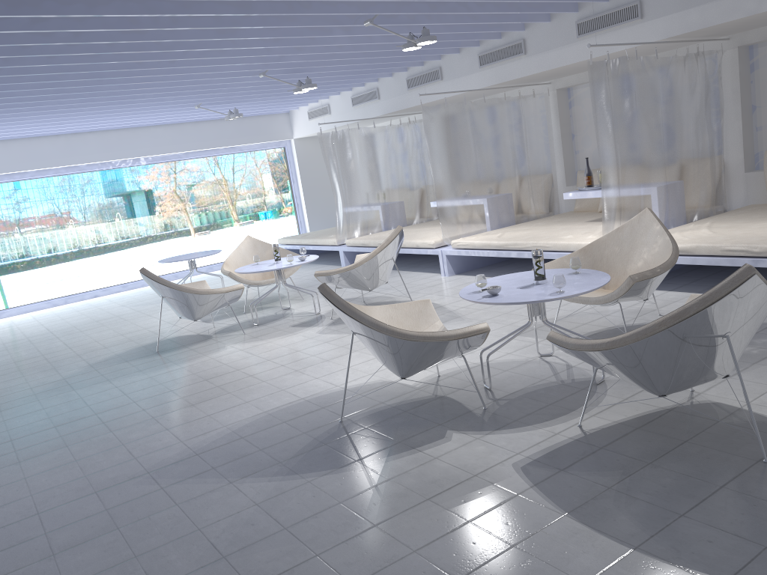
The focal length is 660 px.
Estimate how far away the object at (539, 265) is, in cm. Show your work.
Edges: (537, 248), (540, 281)
Physical span ≈ 18.4 cm
Apparent span = √((540 - 537)² + (281 - 248)²) = 33 px
Depth = focal length · physical span / apparent span = 660 · 18.4 / 33 = 368.0 cm
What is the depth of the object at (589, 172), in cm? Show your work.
Edges: (588, 157), (588, 187)
Physical span ≈ 30.6 cm
Apparent span = 187 - 157 = 30 px
Depth = focal length · physical span / apparent span = 660 · 30.6 / 30 = 673.2 cm
